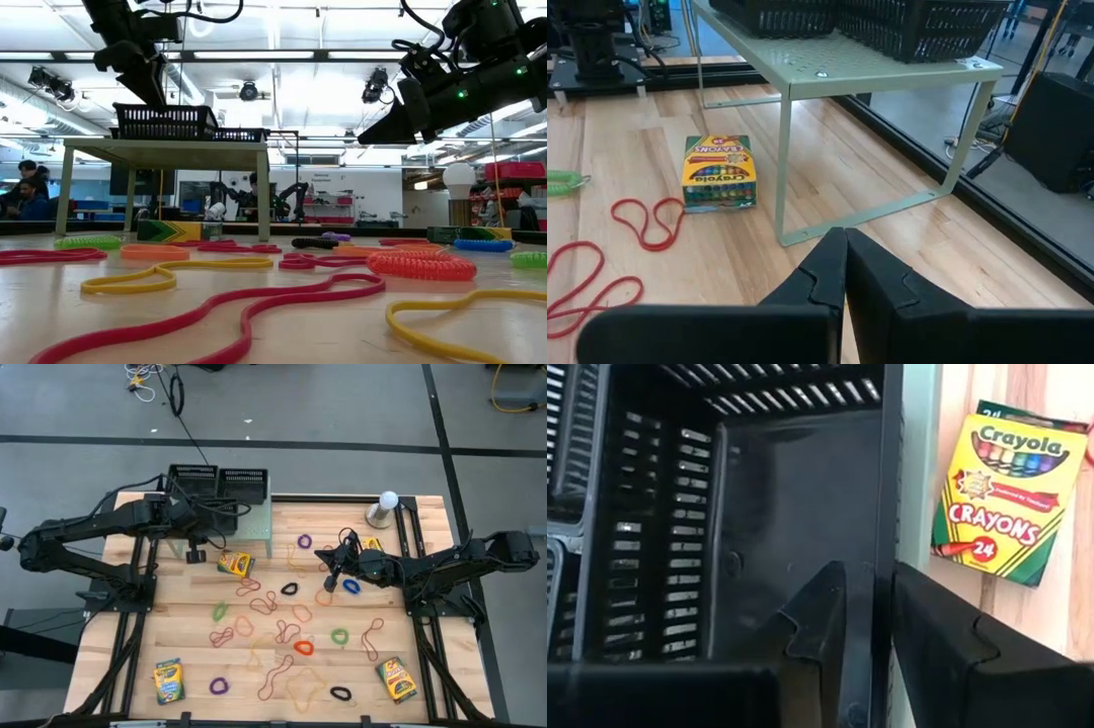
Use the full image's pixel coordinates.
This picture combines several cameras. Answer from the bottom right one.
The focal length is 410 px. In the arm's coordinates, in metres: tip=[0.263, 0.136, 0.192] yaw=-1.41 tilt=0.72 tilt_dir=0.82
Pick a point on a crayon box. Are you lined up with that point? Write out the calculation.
Crayon box: at (1010, 490)
Spot straight below the gripper: (984, 589)
Error right in the picture ≈ 0.024 m
Error up in the picture ≈ 0.061 m
Picture right, in the arm's axes = (cos(yaw), sin(yaw)) = (cos(-1.41), sin(-1.41)) = (0.160, -0.987)
Picture up, in the arm's axes = (-sin(yaw), cos(yaw)) = (0.987, 0.160)
Move = error right × picture right + error up × picture up = 0.024 × (0.160, -0.987) + 0.061 × (0.987, 0.160) = (0.064, -0.014) m
Target = tip + move = (0.263, 0.136) + (0.064, -0.014) = (0.327, 0.122) m
Length of the move = √(0.064² + (-0.014)²) = 0.066 m
Lined up (within 0.02 m)? 0.066 ≥ 0.02, so no
